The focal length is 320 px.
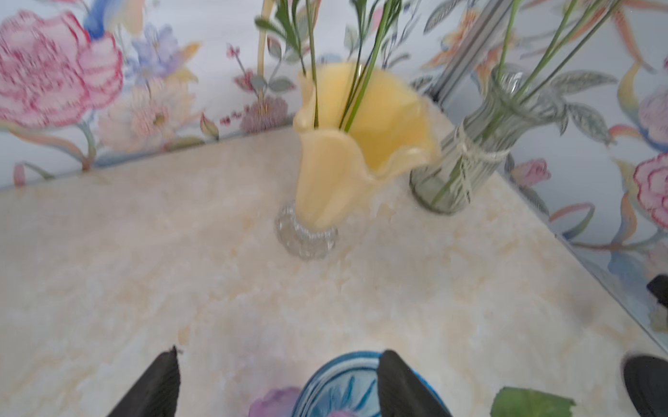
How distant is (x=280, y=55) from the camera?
1.494 feet

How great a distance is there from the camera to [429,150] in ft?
0.988

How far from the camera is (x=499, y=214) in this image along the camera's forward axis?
0.638m

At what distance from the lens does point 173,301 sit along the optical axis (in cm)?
36.6

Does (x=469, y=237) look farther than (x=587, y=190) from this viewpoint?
No

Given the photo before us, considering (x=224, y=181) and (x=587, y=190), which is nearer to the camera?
(x=224, y=181)

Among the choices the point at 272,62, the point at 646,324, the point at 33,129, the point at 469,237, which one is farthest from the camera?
the point at 646,324

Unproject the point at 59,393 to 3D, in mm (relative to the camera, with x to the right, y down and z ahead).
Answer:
(-271, 172, 288)

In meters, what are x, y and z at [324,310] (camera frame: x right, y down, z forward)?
(-0.016, 0.122, 0.429)

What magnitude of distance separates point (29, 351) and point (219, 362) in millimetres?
194

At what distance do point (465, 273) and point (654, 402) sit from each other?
10.21 inches

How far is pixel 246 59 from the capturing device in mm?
426

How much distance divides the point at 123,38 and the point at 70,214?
0.726 feet

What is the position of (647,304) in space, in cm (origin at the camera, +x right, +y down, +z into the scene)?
(52.6, 15.0, 66.8)

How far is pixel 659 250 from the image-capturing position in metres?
0.633

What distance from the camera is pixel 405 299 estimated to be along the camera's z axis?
48.1 cm

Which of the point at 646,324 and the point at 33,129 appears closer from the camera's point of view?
the point at 33,129

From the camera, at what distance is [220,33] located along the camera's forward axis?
37.3cm

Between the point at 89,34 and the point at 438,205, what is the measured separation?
522 millimetres

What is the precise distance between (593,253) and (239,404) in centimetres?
69.2

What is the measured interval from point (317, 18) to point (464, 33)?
1.279ft

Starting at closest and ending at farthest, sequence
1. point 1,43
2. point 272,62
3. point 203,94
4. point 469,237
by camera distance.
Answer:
point 1,43
point 203,94
point 272,62
point 469,237

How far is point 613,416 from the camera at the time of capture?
503 millimetres
